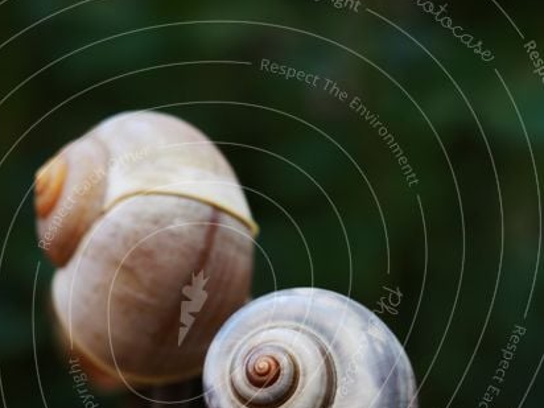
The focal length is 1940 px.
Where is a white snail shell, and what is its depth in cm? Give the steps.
Position in the image: (144, 246)
Endpoints: (136, 111), (152, 380)
Size in pixels = √((152 - 136)² + (380 - 111)²) = 269 px
Actual size ≈ 3.1 cm
Distance = focal length × actual size / size in pixels = 1940 × 3.1 / 269 = 22.4 cm
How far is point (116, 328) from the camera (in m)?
0.226
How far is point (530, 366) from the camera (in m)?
0.326
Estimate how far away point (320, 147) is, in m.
0.317
